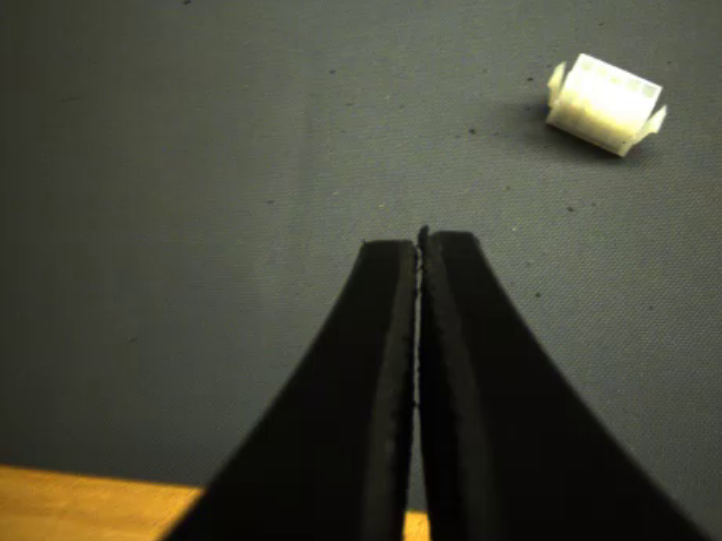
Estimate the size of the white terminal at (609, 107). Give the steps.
Physical size ≈ 2.7 cm
Edge pixels: (549, 80), (657, 129)
Size in the image = sqrt((657 - 549)^2 + (129 - 80)^2) = 119 px
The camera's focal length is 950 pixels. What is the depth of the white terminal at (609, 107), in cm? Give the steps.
Depth = focal length * physical size / size in the image = 950 * 2.7 / 119 = 21.6 cm
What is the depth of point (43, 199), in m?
0.220
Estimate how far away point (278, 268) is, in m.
0.213
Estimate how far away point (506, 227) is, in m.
0.216
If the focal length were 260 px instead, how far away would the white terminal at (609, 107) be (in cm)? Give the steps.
Depth = focal length * physical size / size in the image = 260 * 2.7 / 119 = 5.9 cm
